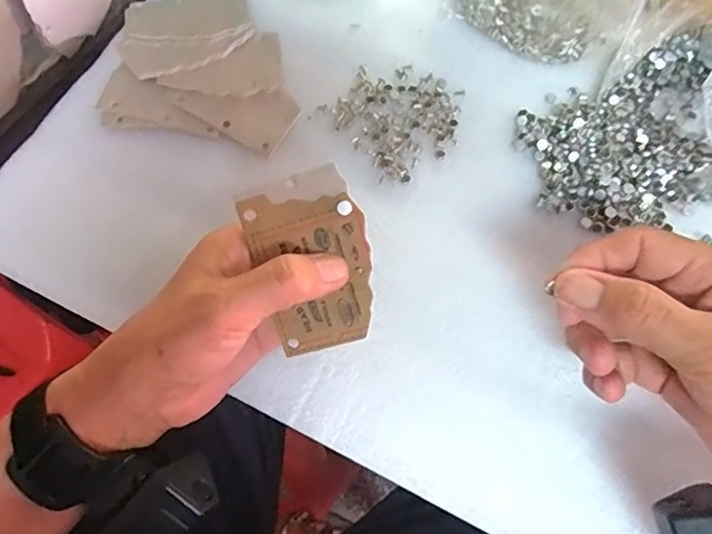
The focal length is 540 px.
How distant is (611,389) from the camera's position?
245 mm

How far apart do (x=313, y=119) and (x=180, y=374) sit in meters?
0.20

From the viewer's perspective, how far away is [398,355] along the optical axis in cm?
30.6

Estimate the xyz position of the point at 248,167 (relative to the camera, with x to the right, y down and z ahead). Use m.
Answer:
(-0.070, -0.065, 0.349)

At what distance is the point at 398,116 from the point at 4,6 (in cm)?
24.8

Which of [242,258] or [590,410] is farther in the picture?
[590,410]

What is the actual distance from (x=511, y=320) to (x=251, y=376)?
0.15 metres

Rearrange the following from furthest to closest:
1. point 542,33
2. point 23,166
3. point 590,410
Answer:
point 542,33, point 23,166, point 590,410

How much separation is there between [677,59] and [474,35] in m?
0.14

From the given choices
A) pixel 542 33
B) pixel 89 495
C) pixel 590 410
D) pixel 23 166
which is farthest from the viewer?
pixel 542 33

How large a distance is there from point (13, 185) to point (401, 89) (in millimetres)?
261

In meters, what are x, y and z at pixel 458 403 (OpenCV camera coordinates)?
(0.055, 0.075, 0.299)

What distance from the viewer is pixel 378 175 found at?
34.7cm

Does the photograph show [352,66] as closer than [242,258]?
No

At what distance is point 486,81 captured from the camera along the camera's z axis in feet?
1.24

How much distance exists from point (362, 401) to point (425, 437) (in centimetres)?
3.8

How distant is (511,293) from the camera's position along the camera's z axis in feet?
1.06

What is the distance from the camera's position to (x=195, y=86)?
13.94 inches

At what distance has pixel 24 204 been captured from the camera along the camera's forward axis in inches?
12.88

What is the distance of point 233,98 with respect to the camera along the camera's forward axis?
355 millimetres

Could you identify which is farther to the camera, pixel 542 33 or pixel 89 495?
pixel 542 33

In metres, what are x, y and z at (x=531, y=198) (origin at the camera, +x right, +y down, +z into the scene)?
(0.108, -0.042, 0.343)

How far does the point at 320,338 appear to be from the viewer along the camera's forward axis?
26.3cm
